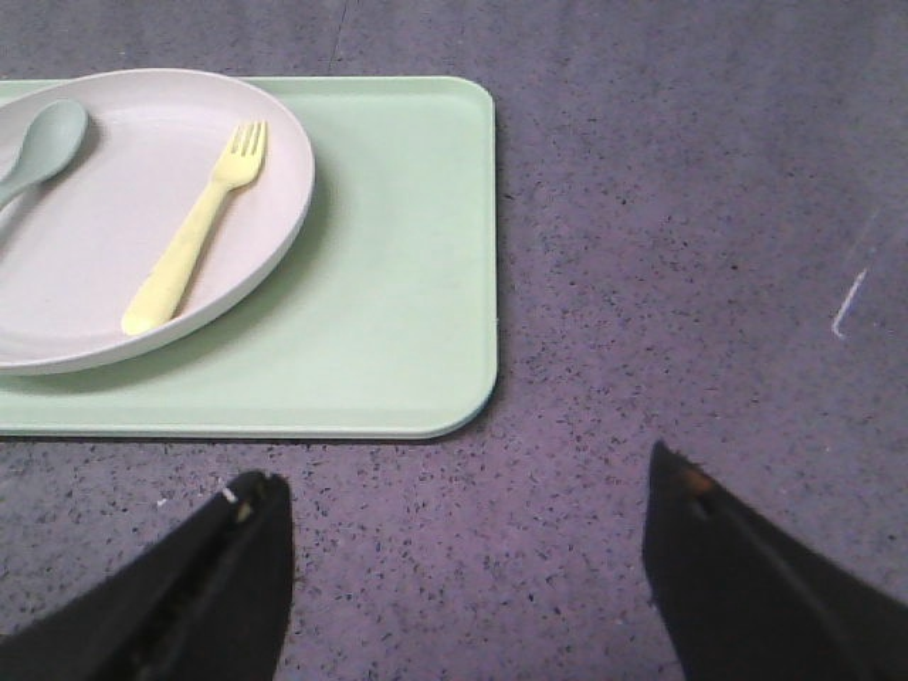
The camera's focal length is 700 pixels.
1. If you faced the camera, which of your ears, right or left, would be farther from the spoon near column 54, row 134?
left
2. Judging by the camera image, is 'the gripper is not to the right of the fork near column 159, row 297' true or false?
false
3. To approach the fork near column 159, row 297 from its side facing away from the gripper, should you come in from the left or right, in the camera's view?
left
